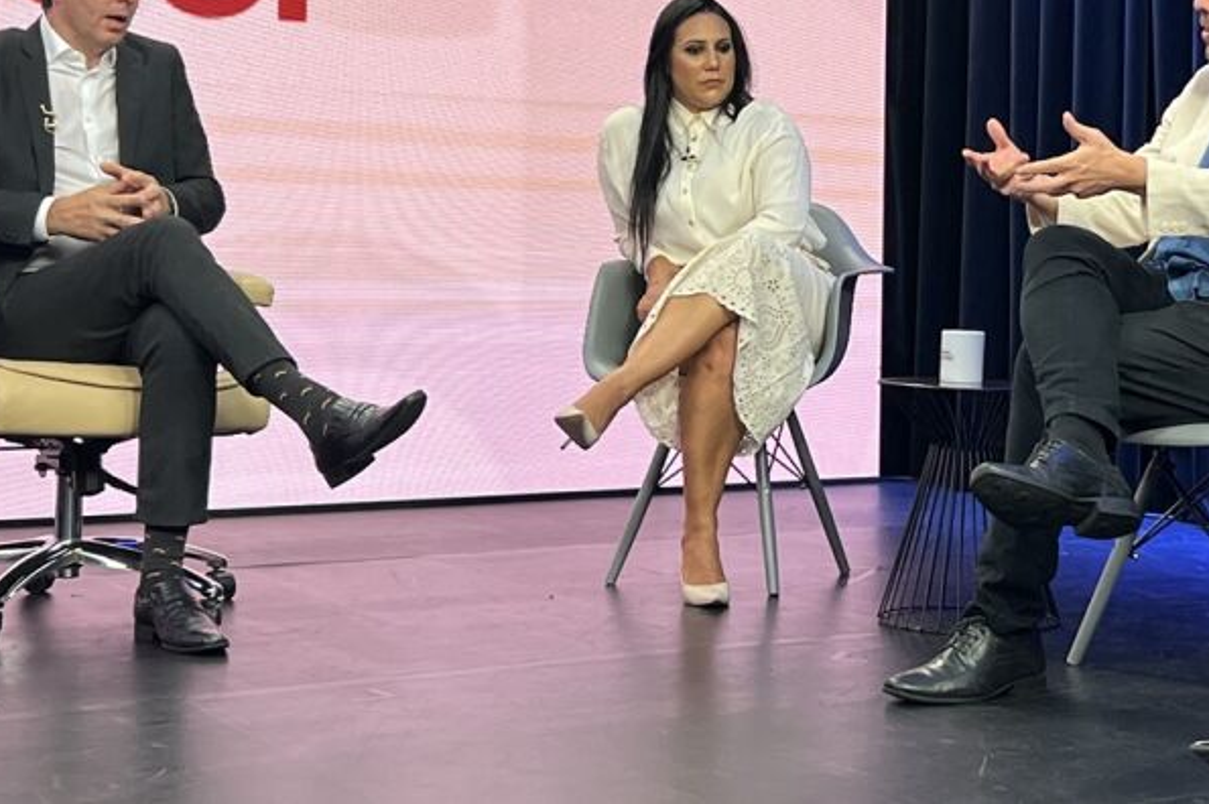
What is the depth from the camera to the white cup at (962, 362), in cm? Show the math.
Edge pixels: (962, 329), (962, 388)
Real size across the line of sight: about 10.1 cm
Size in pixels = 388 - 329 = 59 px
Focal length: about 1910 px
Distance from the camera = focal length * real size / size in pixels = 1910 * 10.1 / 59 = 327.0 cm
